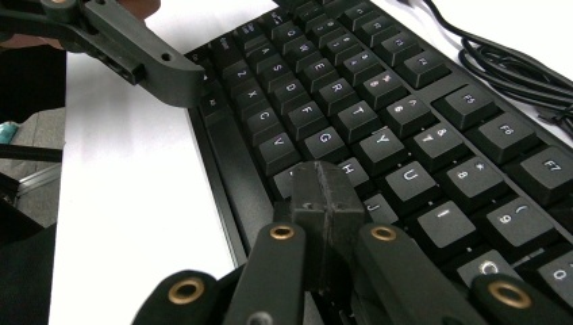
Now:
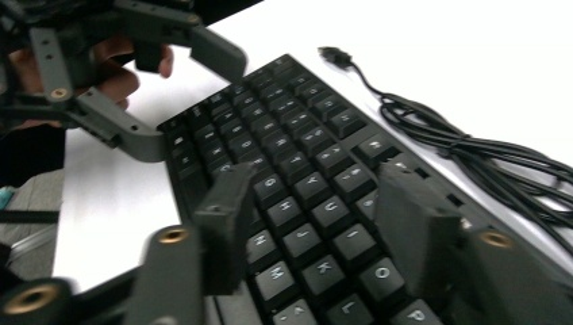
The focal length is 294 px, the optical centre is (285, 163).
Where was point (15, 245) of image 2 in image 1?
[23, 181]
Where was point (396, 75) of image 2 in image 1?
[478, 13]
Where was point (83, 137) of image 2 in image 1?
[88, 66]
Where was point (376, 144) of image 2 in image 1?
[468, 98]
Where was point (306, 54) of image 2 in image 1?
out of view
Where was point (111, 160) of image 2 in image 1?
[123, 98]
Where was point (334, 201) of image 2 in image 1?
[413, 168]
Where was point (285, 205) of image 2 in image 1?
[348, 167]
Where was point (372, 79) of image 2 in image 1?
[445, 17]
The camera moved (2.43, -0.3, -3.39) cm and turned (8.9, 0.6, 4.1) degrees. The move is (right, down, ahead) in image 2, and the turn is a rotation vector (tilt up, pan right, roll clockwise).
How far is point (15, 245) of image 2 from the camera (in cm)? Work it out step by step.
Same point in image 1: (23, 181)
Lens distortion: small
Corrected for the turn = (23, 181) rotated by (-8.9, -0.6, -4.1) degrees = (14, 248)
Disparity in y = 248 - 245 = 3 px, too small to triangulate
Depth by eye ≈ 112.3 cm
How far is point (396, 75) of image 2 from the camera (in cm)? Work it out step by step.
Same point in image 1: (478, 13)
Lens distortion: small
Corrected for the turn = (478, 13) rotated by (-8.9, -0.6, -4.1) degrees = (452, 55)
Disparity in x = 452 - 396 = 56 px
Pixels from centre = 452 - 285 = 167 px
Depth = (focal length × move right - pixels from centre × move ahead) / disparity = (294 × 2.43 - 167 × (-3.39)) / 56 = (714.42 - (-566.13)) / 56 = 1280.55 / 56 = 22.9 cm
